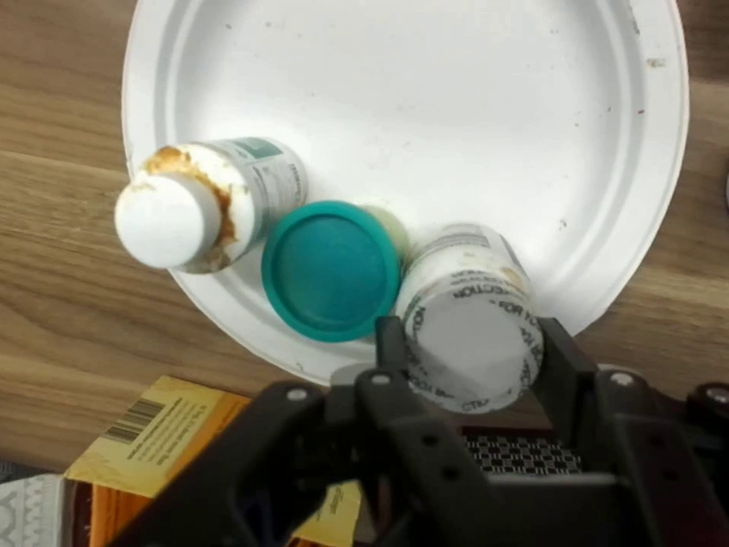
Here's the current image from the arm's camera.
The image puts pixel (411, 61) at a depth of 227 mm.
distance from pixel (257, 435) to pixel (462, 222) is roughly 160 mm
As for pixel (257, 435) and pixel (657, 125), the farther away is pixel (657, 125).
